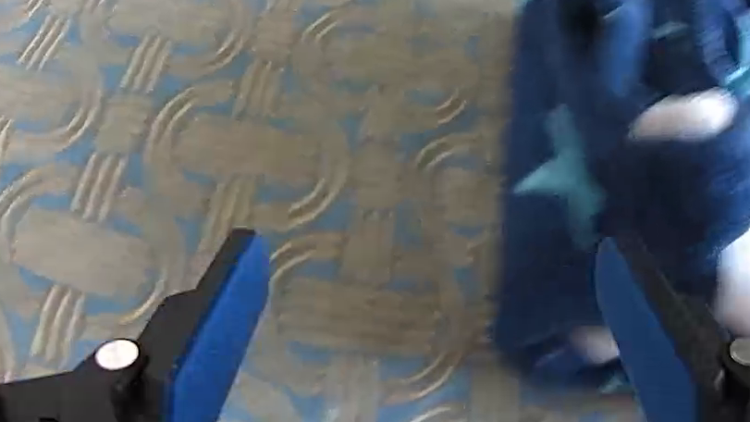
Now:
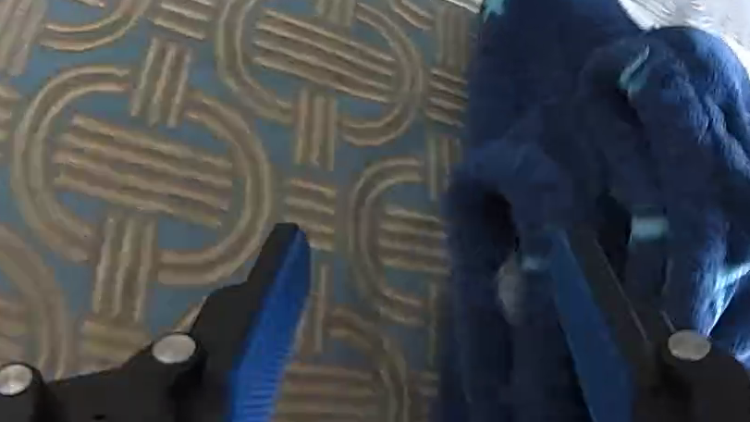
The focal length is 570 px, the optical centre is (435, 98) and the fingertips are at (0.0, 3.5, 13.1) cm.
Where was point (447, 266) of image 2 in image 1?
[500, 215]
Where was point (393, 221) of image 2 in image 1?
[452, 180]
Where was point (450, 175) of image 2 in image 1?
[502, 142]
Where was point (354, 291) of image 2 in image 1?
[417, 235]
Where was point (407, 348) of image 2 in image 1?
[465, 283]
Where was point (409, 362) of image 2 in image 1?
[466, 294]
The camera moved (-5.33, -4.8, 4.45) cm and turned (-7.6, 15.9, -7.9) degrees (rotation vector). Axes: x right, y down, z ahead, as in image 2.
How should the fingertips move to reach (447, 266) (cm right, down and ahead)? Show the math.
Same point in image 1: (500, 215)
Lens distortion: small
Without the rotation = (500, 215) rotated by (7.6, -15.9, 7.9) degrees = (330, 135)
Parallax in y = 135 - 266 = -131 px
Pixels from centre = 135 - 98 = 37 px
Depth = (focal length * move down - pixels from centre * move ahead) / parallax = (570 * (-4.8) - 37 * 4.45) / (-131) = (-2736 - 164.65) / (-131) = -2900.65 / (-131) = 22.1 cm
Right of the camera ~ 0.5 cm
Down from the camera ~ 6.7 cm
Offset = (right, down, depth) - fingertips = (0.5, 6.7, 22.1) - (0.0, 3.5, 13.1) = (0.5, 3.2, 9.0) cm
Between the fingers? no
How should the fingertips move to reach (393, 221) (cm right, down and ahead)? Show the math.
Same point in image 1: (452, 180)
Lens distortion: small
Without the rotation = (452, 180) rotated by (7.6, -15.9, 7.9) degrees = (285, 95)
Parallax in y = 95 - 221 = -126 px
Pixels from centre = 95 - 98 = -3 px
Depth = (focal length * move down - pixels from centre * move ahead) / parallax = (570 * (-4.8) - (-3) * 4.45) / (-126) = (-2736 - (-13.35)) / (-126) = -2722.65 / (-126) = 21.6 cm
Right of the camera = (x - centre x) * depth / focal length = (393 - 435) * 21.6 / 570 = -1.6 cm
Down from the camera = (y - centre y) * depth / focal length = (221 - 98) * 21.6 / 570 = 4.7 cm
Offset = (right, down, depth) - fingertips = (-1.6, 4.7, 21.6) - (0.0, 3.5, 13.1) = (-1.6, 1.2, 8.5) cm
Between the fingers? no
